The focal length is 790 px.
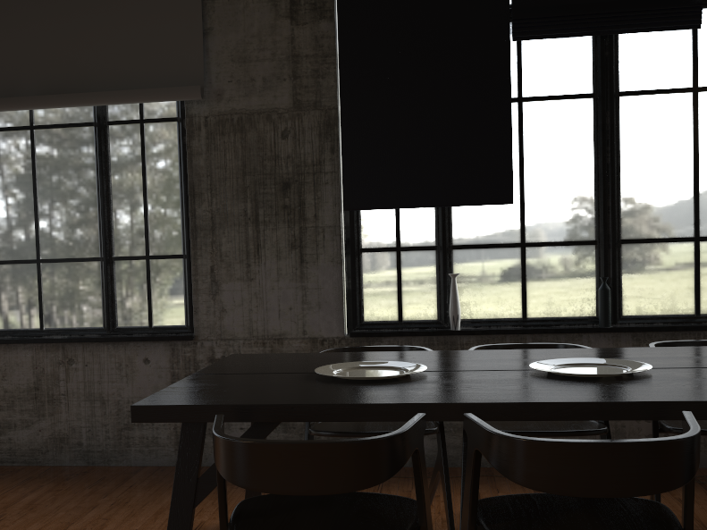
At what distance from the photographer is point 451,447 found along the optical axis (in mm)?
5740

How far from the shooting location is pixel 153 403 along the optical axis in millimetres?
3065

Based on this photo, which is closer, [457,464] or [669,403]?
[669,403]

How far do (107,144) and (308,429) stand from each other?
298 centimetres

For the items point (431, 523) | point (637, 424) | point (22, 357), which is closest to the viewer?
point (431, 523)

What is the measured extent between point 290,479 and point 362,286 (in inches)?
138

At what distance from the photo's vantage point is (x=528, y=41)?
18.9 ft

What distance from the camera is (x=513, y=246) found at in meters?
5.77

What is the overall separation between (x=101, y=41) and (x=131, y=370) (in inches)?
97.5

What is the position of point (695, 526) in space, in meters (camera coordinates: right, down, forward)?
(1.89, 1.45, 4.40)

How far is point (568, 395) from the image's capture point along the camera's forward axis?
9.88 feet

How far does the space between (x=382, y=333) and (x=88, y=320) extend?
2.31m

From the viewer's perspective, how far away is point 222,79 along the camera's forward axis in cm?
586

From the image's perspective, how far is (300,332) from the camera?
5828 mm

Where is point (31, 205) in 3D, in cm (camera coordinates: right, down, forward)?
(-251, -47, 612)

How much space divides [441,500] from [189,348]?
220 centimetres

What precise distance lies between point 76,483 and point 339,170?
2.93m

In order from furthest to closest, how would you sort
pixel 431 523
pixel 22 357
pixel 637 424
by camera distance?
pixel 22 357 > pixel 637 424 > pixel 431 523

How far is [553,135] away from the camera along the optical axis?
5743 mm

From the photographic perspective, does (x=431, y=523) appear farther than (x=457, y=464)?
No

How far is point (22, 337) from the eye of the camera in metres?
6.10

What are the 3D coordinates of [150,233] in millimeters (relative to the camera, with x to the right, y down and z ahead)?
(-1556, -240, 6032)

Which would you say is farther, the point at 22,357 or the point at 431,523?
the point at 22,357
